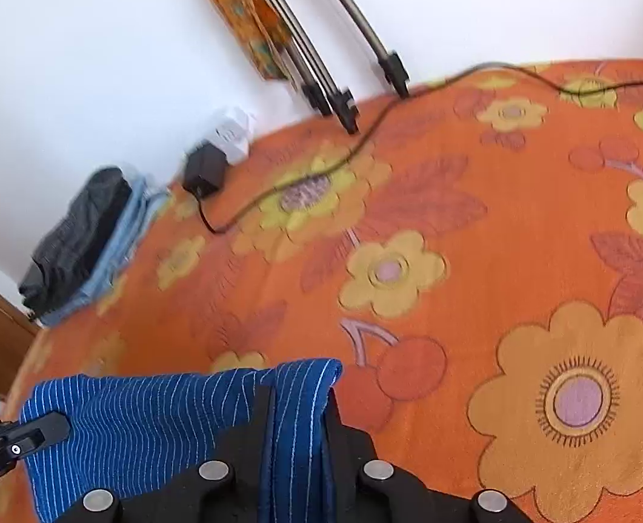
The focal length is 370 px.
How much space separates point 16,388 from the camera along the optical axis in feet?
1.537

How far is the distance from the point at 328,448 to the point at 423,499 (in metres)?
0.029

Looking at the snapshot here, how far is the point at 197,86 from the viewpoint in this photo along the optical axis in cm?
46.9

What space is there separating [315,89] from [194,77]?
176 millimetres

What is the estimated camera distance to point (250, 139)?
0.507 metres

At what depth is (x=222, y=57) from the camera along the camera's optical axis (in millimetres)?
431

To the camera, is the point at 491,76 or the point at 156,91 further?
the point at 156,91

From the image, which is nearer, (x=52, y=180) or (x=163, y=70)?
(x=163, y=70)

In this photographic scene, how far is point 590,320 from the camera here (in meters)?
0.152

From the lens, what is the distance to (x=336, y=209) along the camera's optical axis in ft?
1.023

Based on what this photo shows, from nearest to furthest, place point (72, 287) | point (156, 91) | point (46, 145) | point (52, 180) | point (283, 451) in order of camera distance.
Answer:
point (283, 451)
point (72, 287)
point (156, 91)
point (46, 145)
point (52, 180)

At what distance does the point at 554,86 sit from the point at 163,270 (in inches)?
18.30

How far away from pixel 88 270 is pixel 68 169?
1.189ft

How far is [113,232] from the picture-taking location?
493 mm

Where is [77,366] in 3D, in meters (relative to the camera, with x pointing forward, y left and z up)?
(0.372, 0.296, -0.121)

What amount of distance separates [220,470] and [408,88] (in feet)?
1.447

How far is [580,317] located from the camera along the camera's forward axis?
156 mm

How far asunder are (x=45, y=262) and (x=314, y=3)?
1.535 ft

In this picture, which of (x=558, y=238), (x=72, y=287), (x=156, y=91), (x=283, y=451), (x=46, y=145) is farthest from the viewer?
(x=46, y=145)

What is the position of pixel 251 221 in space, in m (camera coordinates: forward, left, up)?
(0.367, 0.069, 0.041)

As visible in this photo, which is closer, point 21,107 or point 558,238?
point 558,238

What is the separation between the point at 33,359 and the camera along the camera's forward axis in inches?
19.24

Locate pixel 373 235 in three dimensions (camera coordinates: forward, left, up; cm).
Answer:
(26.8, -3.8, 1.9)
